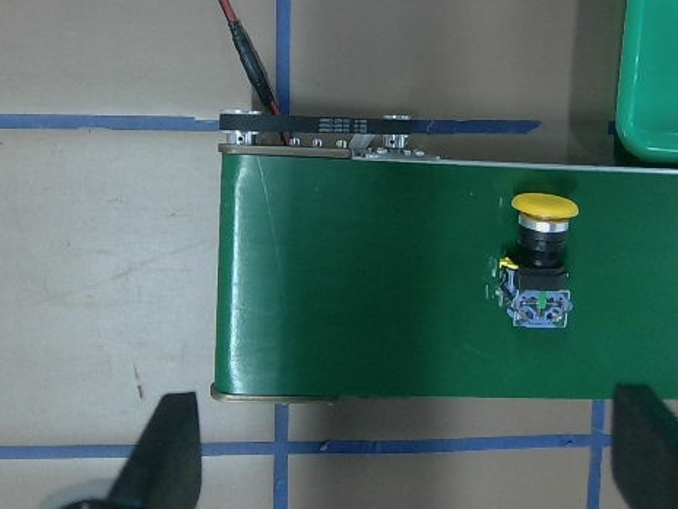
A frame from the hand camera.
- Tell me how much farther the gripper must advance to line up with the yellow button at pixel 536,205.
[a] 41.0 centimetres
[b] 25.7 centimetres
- [b] 25.7 centimetres
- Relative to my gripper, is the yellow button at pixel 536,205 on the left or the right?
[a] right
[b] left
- [a] right
